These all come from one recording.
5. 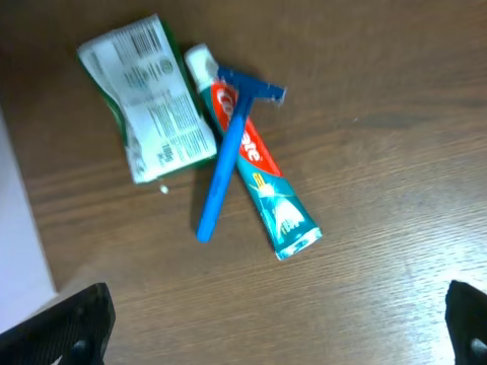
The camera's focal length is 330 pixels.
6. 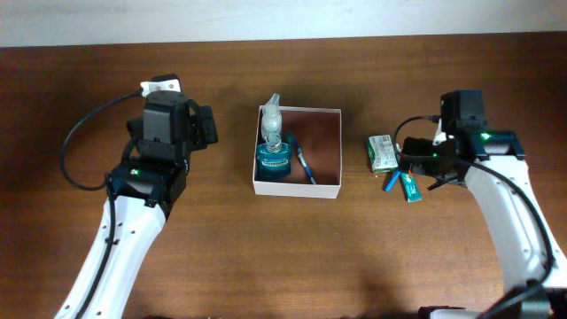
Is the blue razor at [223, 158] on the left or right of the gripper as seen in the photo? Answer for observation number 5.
Left
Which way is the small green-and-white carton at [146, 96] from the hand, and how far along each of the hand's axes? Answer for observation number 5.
7.3 cm to the left, then 3.7 cm up, then 12.2 cm forward
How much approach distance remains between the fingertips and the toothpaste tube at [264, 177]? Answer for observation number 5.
Approx. 12.1 cm
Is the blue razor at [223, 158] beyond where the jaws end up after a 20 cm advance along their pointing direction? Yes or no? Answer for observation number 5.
No
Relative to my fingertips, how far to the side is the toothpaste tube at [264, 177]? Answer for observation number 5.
0.5 cm to the left
